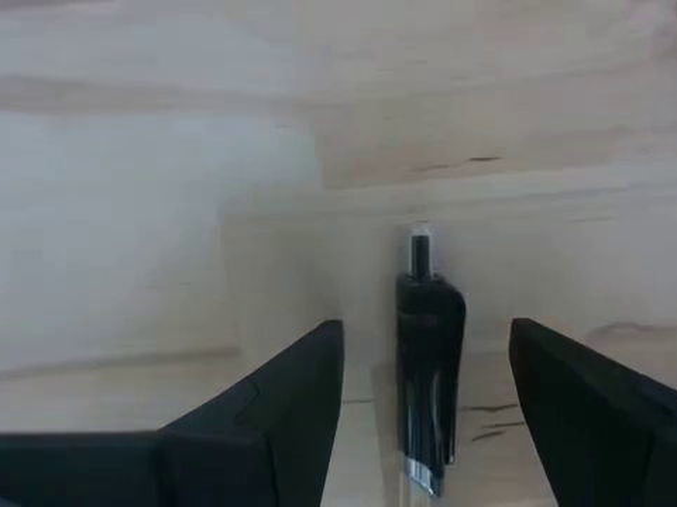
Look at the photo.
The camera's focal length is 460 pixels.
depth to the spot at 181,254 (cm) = 11.1
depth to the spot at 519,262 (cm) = 10.8
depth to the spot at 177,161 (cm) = 10.8
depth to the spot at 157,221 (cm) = 11.0
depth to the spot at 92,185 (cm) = 10.9
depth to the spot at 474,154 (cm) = 10.4
